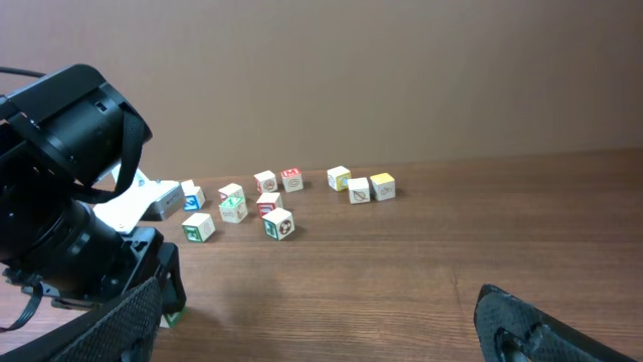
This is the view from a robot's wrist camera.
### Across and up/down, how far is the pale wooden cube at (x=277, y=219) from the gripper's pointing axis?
5.7 cm to the left / 16.1 cm down

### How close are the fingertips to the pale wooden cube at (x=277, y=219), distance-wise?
approx. 35.2 cm

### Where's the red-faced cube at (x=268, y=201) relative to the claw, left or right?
left

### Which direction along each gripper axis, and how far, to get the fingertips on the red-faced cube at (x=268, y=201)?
7.7 cm to the left / 16.1 cm down / 35.9 cm forward

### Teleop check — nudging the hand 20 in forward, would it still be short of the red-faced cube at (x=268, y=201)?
no

